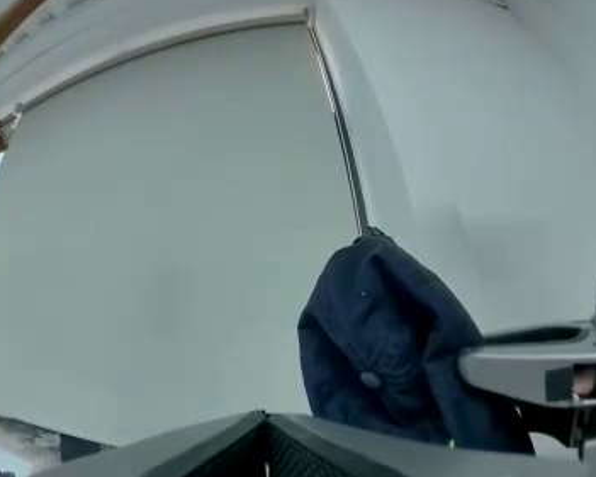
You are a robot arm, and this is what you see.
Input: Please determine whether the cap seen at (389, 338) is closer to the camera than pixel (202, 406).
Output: yes
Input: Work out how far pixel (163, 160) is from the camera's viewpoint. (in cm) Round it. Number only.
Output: 79
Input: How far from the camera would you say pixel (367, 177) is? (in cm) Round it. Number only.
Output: 69
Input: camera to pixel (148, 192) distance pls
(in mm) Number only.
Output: 744
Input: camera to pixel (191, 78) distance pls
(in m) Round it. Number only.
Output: 0.96
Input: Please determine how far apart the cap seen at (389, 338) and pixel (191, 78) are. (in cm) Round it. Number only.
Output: 120
